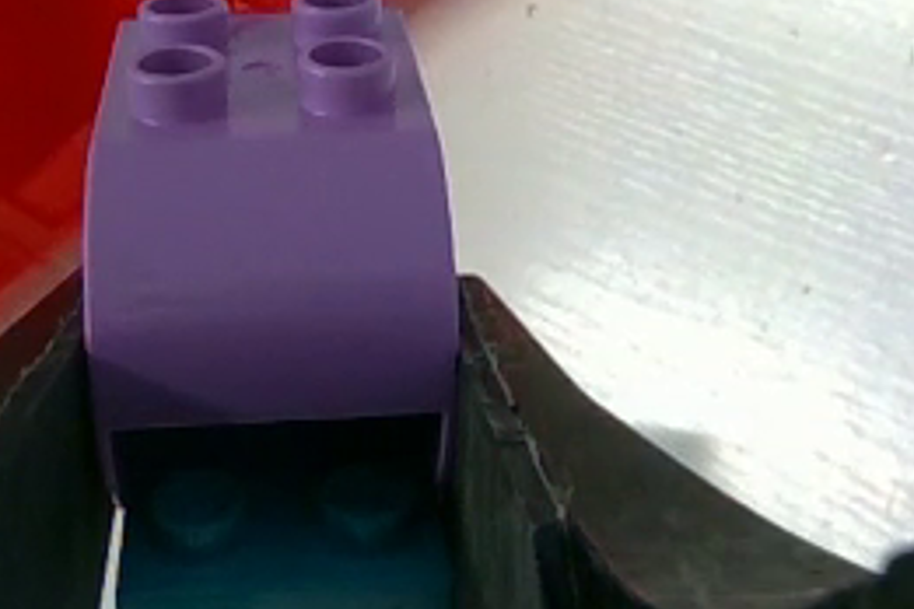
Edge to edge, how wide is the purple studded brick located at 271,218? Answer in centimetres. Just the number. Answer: 3.3
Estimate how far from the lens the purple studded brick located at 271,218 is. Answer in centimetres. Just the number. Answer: 12.3
